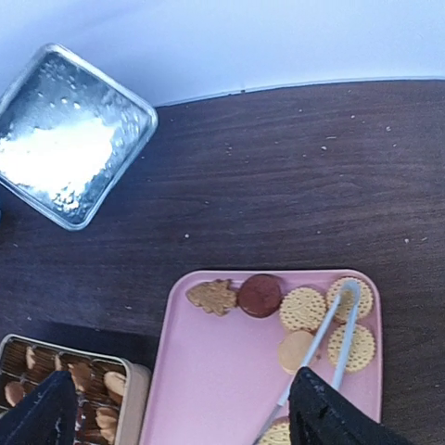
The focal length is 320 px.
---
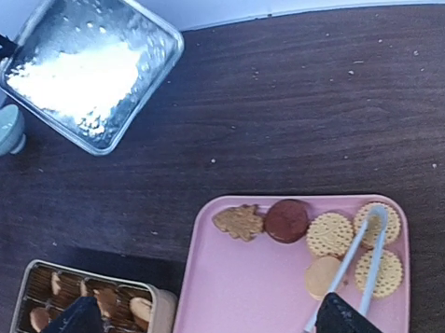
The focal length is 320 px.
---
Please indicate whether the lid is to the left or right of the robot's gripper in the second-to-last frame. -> left
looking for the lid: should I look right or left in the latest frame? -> left
